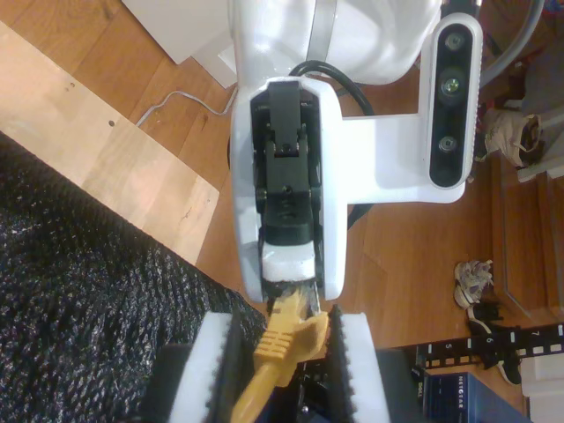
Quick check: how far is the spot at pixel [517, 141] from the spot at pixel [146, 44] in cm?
Looks like 312.8 centimetres.
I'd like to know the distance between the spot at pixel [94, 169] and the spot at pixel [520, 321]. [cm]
Roughly 349.6 centimetres.
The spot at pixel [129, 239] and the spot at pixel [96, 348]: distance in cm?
Around 10.9 centimetres, point to point.
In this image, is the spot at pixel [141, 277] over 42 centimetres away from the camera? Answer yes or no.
yes
